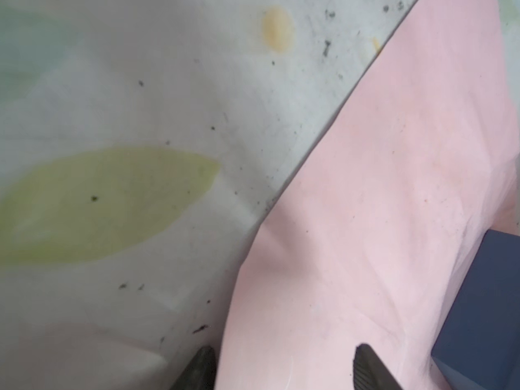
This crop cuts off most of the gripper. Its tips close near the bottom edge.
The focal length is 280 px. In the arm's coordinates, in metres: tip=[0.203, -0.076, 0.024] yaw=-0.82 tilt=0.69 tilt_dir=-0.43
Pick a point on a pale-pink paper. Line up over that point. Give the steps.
Pale-pink paper: at (396, 195)
Spot straight below the gripper: (255, 336)
Offset right in the image: about 0.086 m
Offset up in the image: about 0.042 m
Image right, in the arm's axes = (cos(yaw), sin(yaw)) = (cos(-0.82), sin(-0.82)) = (0.682, -0.731)
Image up, in the arm's axes = (-sin(yaw), cos(yaw)) = (0.731, 0.682)
Move = offset right * image right + offset up * image up = 0.086 * (0.682, -0.731) + 0.042 * (0.731, 0.682) = (0.089, -0.034) m
New position = tip + move = (0.203, -0.076) + (0.089, -0.034) = (0.292, -0.110) m
Length of the move = sqrt(0.089^2 + (-0.034)^2) = 0.095 m
Lined up to begin with (within 0.02 m)? 0.095 >= 0.02, so no
